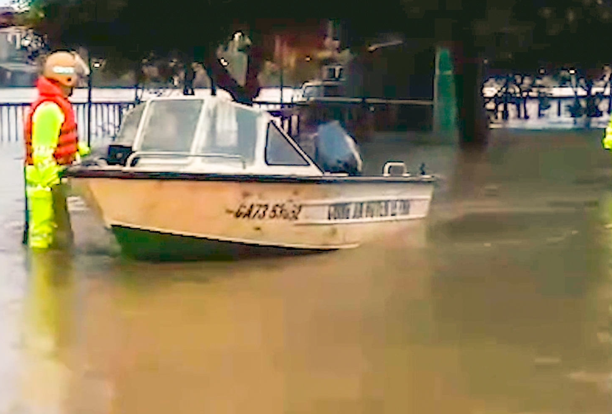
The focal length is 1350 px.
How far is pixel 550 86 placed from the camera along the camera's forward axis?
57659 mm

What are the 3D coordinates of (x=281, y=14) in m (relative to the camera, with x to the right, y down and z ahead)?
(-0.51, -3.97, 27.78)

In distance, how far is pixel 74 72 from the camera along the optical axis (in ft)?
37.8

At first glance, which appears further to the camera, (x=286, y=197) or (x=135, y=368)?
(x=286, y=197)

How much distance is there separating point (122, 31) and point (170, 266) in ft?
56.5

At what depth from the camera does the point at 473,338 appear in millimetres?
8585

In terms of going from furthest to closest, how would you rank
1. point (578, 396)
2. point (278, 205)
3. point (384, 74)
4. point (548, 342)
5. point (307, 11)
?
point (384, 74) > point (307, 11) > point (278, 205) > point (548, 342) > point (578, 396)

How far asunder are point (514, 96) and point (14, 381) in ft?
139

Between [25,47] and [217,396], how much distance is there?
989 inches

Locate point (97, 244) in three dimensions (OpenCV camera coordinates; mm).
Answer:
(-1963, 356, 12653)

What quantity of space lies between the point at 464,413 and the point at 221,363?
1.63 meters

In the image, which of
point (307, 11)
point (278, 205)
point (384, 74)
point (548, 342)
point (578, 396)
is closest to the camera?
point (578, 396)

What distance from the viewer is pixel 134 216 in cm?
1078

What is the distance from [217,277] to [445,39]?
17.3 metres

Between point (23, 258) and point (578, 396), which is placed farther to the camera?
point (23, 258)

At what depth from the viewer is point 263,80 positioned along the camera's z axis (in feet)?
121

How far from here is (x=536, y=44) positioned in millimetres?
29601

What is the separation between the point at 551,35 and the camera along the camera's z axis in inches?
1077

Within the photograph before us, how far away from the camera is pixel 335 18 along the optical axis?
28.2 meters

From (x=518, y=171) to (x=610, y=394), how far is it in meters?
15.5

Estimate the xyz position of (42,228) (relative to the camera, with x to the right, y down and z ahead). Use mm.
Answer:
(-2288, 186, 11633)

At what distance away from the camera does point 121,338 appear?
27.8 ft

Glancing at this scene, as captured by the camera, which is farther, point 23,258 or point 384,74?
point 384,74
